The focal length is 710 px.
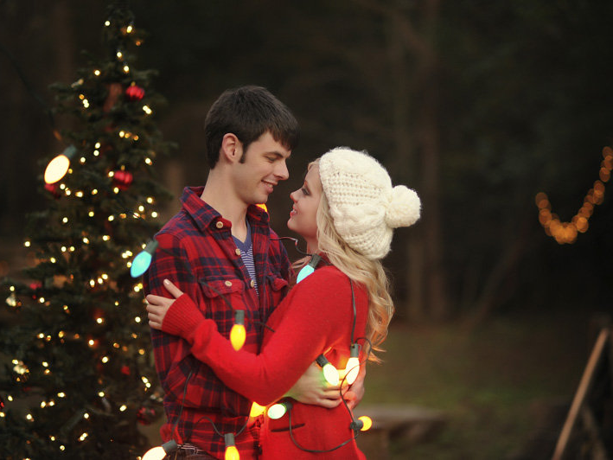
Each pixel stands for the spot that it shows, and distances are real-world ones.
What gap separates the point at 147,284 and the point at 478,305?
37.6 feet

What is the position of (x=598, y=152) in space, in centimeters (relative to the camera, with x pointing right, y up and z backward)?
(406, 107, -998)

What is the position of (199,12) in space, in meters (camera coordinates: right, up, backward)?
(-2.04, 4.14, -13.55)

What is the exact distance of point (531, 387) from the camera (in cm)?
915

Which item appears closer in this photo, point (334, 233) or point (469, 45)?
point (334, 233)

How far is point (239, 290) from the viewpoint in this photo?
2.56 m

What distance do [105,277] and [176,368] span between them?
3.96ft

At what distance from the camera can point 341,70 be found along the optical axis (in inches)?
586

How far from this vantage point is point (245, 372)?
2.33 meters

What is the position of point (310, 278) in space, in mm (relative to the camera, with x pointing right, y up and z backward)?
(15, -174, -2536)

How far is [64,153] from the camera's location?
2.71m

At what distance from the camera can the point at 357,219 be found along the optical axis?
265cm

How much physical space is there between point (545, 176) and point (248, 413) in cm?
962

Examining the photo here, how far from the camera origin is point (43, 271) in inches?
138

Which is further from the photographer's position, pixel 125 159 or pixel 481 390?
pixel 481 390

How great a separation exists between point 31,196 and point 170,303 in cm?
1438

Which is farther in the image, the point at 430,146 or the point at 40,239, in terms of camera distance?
the point at 430,146

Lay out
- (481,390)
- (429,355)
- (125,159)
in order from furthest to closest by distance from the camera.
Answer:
1. (429,355)
2. (481,390)
3. (125,159)

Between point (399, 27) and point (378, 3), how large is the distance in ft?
2.73

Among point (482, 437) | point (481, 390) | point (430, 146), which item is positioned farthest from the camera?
point (430, 146)

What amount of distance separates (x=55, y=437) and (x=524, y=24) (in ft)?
30.8

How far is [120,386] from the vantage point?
350 centimetres

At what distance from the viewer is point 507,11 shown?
11.7m
